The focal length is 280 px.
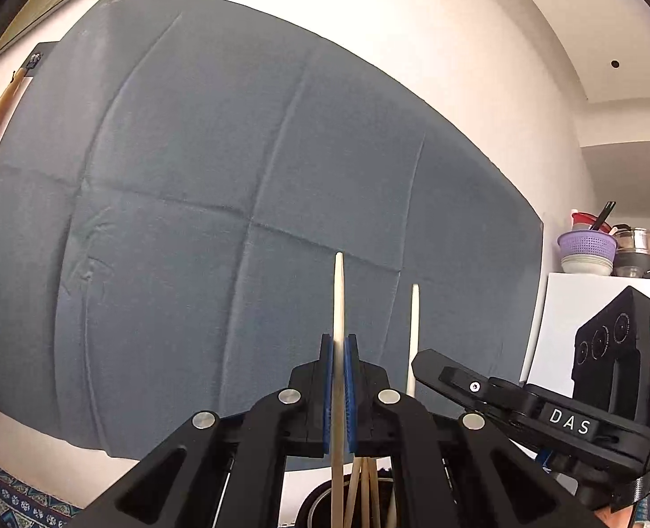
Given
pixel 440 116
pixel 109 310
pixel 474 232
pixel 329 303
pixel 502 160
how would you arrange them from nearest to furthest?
pixel 109 310
pixel 329 303
pixel 440 116
pixel 474 232
pixel 502 160

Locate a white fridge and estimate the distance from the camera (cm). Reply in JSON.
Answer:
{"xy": [556, 305], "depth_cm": 61.8}

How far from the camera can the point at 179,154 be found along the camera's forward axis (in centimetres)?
23.6

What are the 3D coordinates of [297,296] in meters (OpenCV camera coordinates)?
(-0.030, 0.035, 0.296)

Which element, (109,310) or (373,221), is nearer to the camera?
(109,310)

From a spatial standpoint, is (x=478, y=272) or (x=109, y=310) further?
(x=478, y=272)

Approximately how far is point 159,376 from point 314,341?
7.07 inches

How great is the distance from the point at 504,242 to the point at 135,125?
67.7 cm

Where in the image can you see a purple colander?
(586,247)

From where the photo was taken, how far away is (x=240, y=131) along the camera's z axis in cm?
26.5

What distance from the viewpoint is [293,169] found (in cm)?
29.4

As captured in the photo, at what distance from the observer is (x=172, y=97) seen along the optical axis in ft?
0.742

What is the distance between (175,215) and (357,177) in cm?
21.8

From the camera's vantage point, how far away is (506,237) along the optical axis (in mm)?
517

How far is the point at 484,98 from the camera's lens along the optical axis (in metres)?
0.494

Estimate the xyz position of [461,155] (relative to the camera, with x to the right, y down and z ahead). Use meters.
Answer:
(0.252, -0.206, 0.437)

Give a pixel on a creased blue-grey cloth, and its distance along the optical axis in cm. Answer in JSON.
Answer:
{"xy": [248, 163], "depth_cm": 27.0}

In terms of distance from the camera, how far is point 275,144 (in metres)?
0.283

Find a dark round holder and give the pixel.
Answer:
(315, 520)

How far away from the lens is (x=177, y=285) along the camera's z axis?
23.9 centimetres

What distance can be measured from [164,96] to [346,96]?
0.232m
